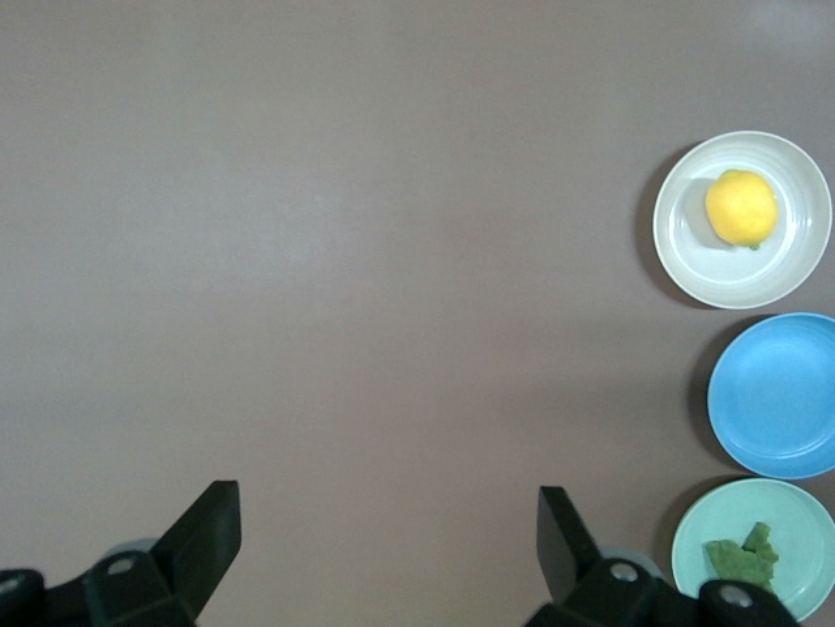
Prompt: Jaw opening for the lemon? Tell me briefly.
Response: It measures about 8.0 centimeters.

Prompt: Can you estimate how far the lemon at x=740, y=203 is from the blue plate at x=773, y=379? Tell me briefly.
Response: Best guess: 22.2 centimeters.

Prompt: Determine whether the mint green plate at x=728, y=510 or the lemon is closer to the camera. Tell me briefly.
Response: The lemon is closer.

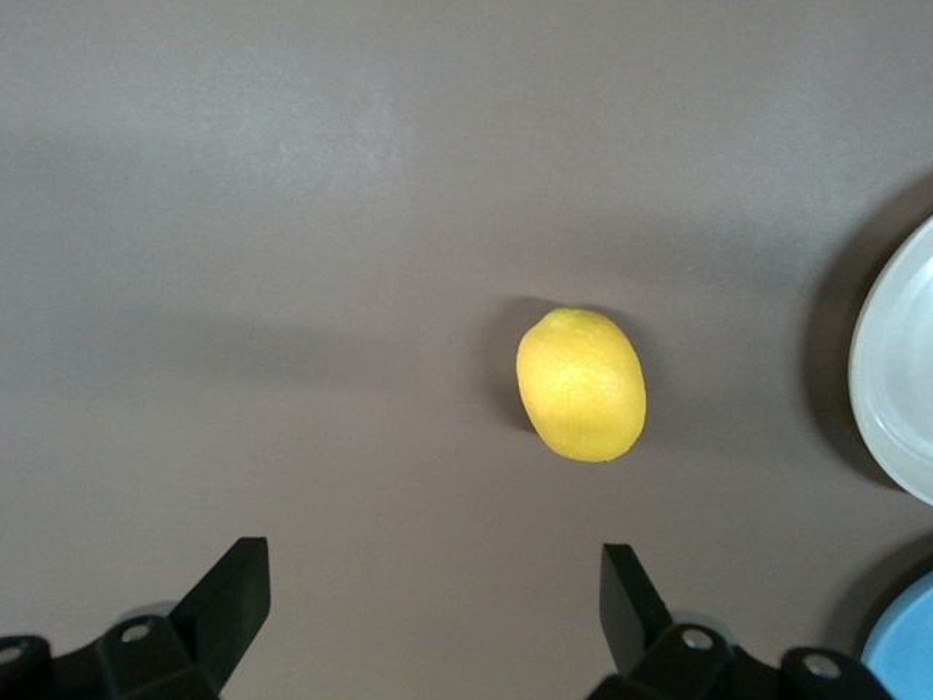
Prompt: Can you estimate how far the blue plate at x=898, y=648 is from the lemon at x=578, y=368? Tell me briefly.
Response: Best guess: 29.5 centimeters.

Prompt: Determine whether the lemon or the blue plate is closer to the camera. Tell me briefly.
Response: The lemon is closer.

